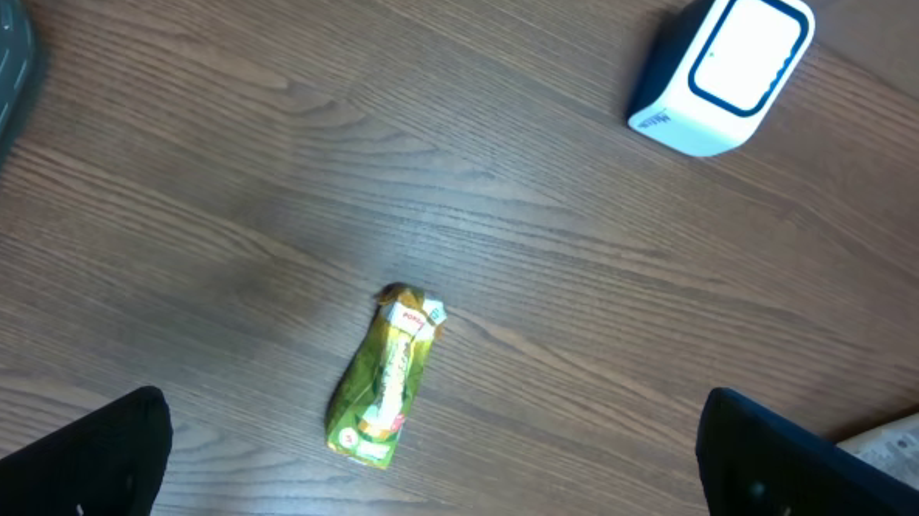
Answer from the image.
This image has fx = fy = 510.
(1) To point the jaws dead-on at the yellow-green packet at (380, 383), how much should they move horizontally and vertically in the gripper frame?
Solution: Move the gripper 3.5 centimeters to the left and 19.2 centimeters down.
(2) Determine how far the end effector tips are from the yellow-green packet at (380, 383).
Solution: Around 29.5 centimeters to the yellow-green packet at (380, 383).
